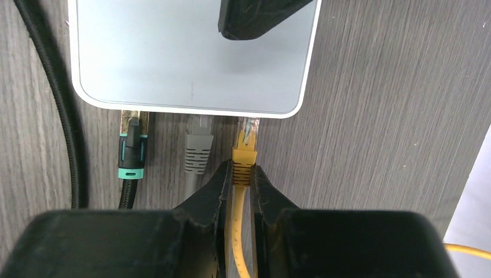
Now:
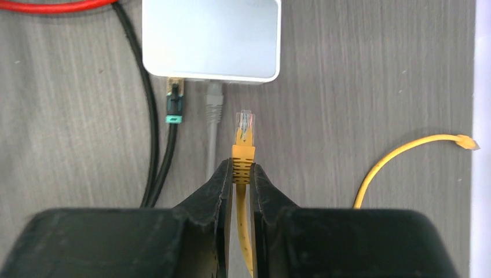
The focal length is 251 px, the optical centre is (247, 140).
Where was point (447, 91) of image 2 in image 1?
[450, 167]
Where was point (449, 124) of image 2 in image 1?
[439, 201]
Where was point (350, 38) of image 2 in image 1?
[372, 95]
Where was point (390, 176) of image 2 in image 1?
hidden
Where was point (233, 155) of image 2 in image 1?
moved
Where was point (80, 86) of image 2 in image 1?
out of view
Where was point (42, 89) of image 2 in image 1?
out of view
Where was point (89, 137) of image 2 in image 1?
out of view
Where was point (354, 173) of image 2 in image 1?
hidden
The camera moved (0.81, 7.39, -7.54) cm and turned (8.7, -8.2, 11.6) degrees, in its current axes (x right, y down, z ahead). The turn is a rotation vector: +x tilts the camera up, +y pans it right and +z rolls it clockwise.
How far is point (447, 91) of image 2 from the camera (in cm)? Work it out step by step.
In image 1: (450, 167)
Lens distortion: small
With the camera's turn undone = (450, 167) rotated by (-8.7, 8.2, -11.6) degrees = (528, 160)
Shift in x = 528 − 447 = 81 px
Pixels from centre = 528 − 247 = 281 px
Depth = (focal length × move right − pixels from centre × move ahead) / shift = (251 × 0.81 − 281 × (-7.54)) / 81 = (203.31 − (-2118.74)) / 81 = 2322.05 / 81 = 28.7 cm
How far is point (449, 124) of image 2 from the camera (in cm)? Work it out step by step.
In image 1: (439, 201)
Lens distortion: small
With the camera's turn undone = (439, 201) rotated by (-8.7, 8.2, -11.6) degrees = (528, 202)
Shift in x = 528 − 449 = 79 px
Pixels from centre = 528 − 247 = 281 px
Depth = (focal length × move right − pixels from centre × move ahead) / shift = (251 × 0.81 − 281 × (-7.54)) / 79 = (203.31 − (-2118.74)) / 79 = 2322.05 / 79 = 29.4 cm
